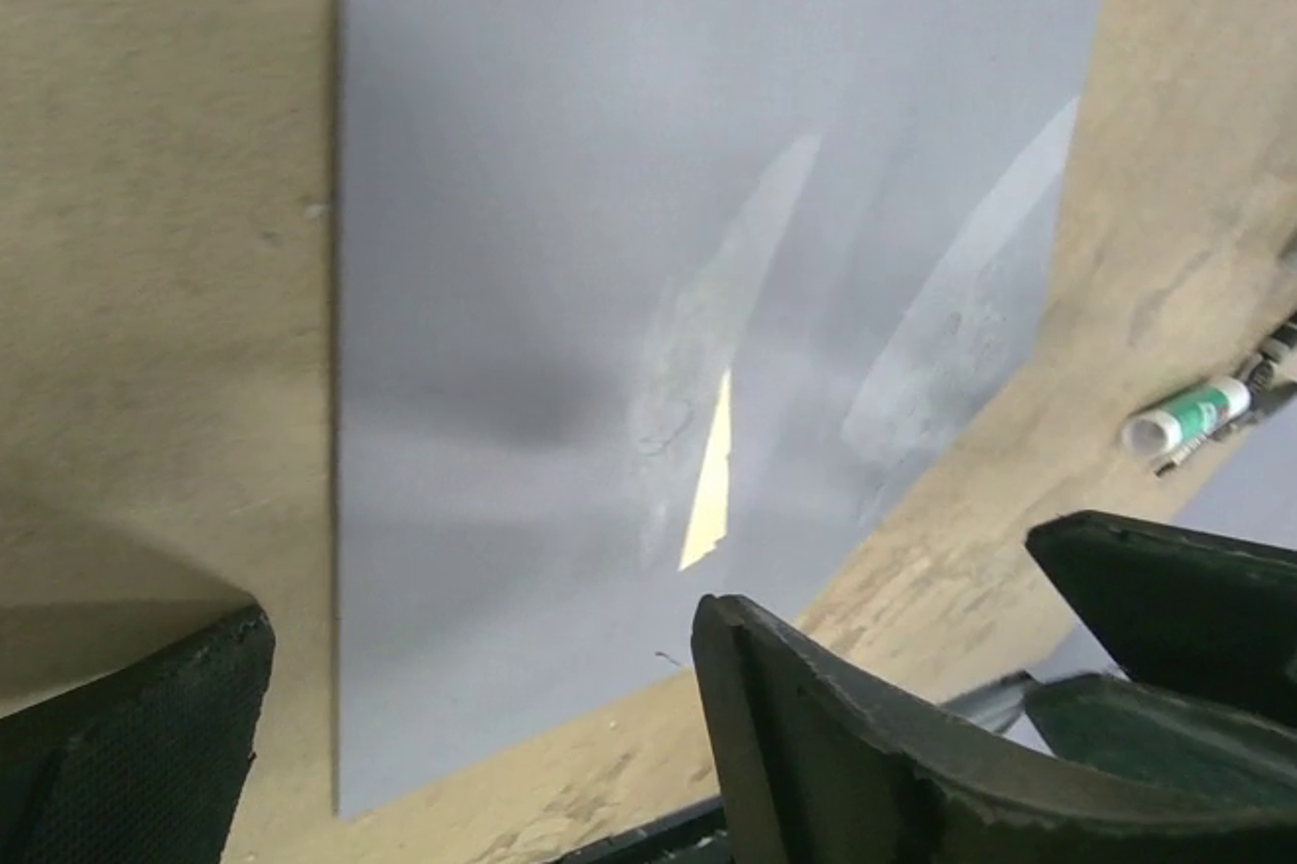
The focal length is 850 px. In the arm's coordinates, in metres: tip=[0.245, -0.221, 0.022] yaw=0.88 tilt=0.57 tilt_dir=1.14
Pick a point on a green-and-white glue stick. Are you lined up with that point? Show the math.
Green-and-white glue stick: pixel (1187, 414)
Spot straight below the gripper: (438, 537)
Gap right in the image: about 0.367 m
Gap up in the image: about -0.108 m (as if seen from straight overhead; perspective puts the point's pixel above the landing spot)
Image right, in the arm's axes = (cos(yaw), sin(yaw)) = (cos(0.88), sin(0.88)) = (0.637, 0.771)
Image up, in the arm's axes = (-sin(yaw), cos(yaw)) = (-0.771, 0.637)
Move = gap right * image right + gap up * image up = 0.367 * (0.637, 0.771) + (-0.108) * (-0.771, 0.637) = (0.317, 0.214) m
Target = tip + move = (0.245, -0.221) + (0.317, 0.214) = (0.562, -0.007) m
Length of the move = sqrt(0.317^2 + 0.214^2) = 0.382 m
Lined up (within 0.02 m)? 0.382 >= 0.02, so no
